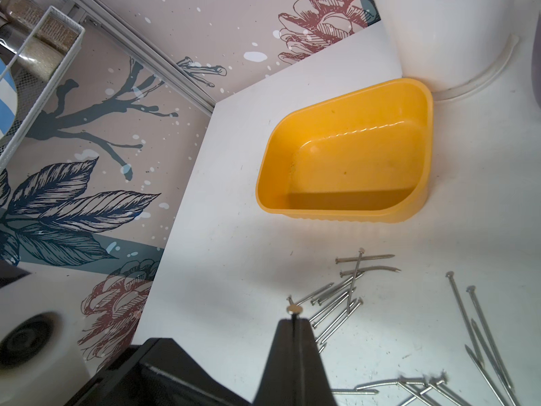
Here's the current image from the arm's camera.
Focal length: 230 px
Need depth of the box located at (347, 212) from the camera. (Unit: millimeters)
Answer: 246 mm
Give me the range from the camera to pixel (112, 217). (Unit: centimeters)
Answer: 62.3 cm
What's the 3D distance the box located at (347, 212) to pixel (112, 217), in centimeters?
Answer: 61.2 cm
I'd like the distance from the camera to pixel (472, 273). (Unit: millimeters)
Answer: 207 mm
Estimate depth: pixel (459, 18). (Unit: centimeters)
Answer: 20.1 cm
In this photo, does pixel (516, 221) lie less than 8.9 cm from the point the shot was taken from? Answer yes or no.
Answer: no
